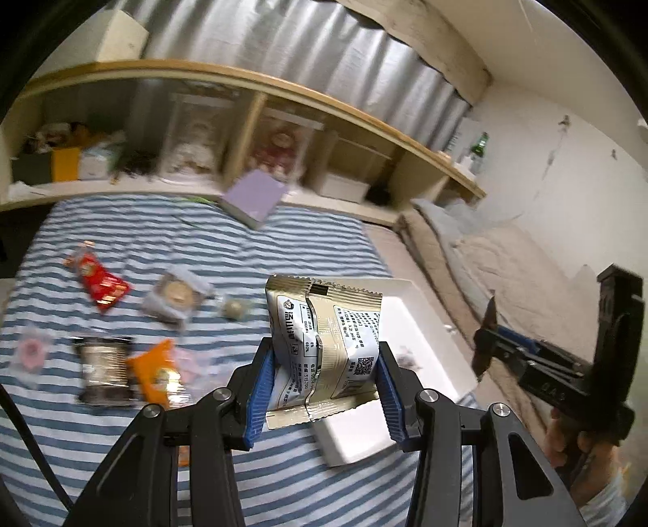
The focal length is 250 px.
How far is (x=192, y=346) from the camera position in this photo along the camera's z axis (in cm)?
30.8

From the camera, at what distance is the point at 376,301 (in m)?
0.12

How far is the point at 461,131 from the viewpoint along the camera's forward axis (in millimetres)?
965

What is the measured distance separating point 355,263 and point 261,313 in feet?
0.91

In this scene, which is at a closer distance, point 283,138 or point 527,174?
point 283,138

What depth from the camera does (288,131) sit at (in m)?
0.62

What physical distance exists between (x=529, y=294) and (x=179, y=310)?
843 mm

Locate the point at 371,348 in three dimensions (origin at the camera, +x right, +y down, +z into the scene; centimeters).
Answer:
(1.8, 2.4, 10.2)

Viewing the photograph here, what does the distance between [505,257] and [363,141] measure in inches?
22.85

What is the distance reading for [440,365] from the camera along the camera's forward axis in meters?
0.50

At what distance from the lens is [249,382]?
81 mm

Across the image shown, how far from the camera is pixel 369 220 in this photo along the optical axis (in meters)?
0.82

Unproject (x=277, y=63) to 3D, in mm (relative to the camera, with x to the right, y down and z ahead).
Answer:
(-149, -684, 579)

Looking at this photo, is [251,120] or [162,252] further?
[251,120]

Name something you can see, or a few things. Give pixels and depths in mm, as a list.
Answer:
- gold foil snack packet (321, 345): 95 mm

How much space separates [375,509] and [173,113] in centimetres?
81.0

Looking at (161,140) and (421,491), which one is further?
(161,140)

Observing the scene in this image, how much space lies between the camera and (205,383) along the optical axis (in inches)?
11.16
